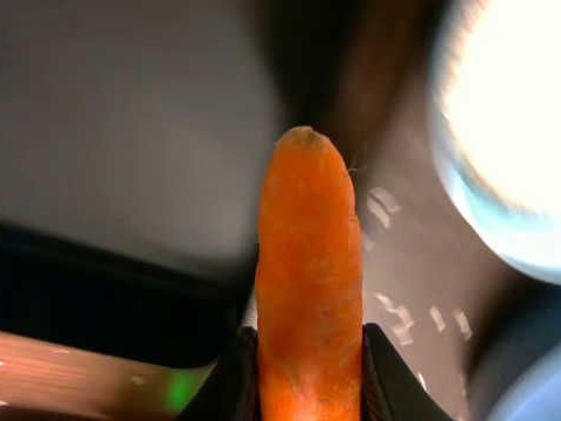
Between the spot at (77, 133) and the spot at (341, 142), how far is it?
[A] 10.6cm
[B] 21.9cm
A
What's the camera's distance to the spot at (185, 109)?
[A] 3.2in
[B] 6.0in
B
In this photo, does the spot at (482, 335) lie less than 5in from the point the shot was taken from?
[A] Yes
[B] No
B
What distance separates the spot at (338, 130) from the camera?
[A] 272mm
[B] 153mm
B
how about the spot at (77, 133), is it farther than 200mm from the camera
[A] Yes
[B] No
B
